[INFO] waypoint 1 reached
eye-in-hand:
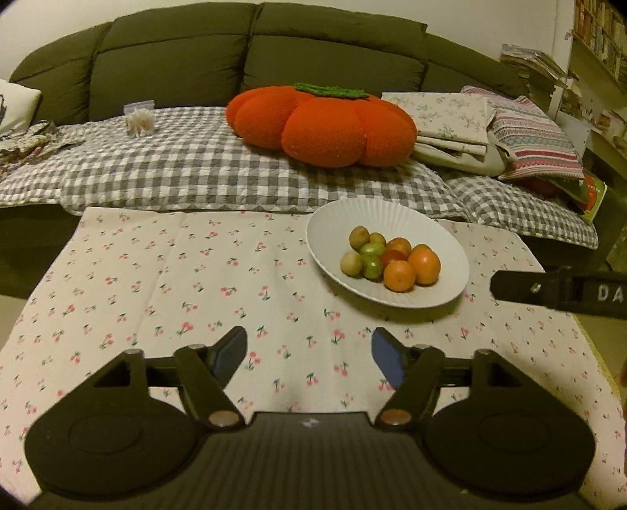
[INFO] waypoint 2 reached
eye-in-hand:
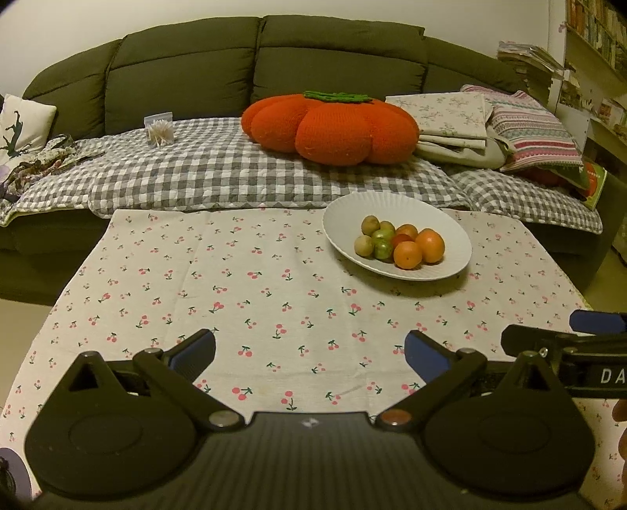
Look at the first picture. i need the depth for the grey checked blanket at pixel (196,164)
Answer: ~42.5 centimetres.
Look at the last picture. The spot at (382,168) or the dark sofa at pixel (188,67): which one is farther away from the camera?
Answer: The dark sofa at pixel (188,67).
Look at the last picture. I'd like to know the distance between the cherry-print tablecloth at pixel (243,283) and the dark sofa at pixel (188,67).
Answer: ~88.3 centimetres.
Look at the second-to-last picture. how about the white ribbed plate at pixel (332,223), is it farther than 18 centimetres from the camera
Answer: Yes.
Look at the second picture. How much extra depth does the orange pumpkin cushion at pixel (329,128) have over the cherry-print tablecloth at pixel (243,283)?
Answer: ~9.8 centimetres.
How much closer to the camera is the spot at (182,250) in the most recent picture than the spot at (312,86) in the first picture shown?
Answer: 9.4 centimetres.
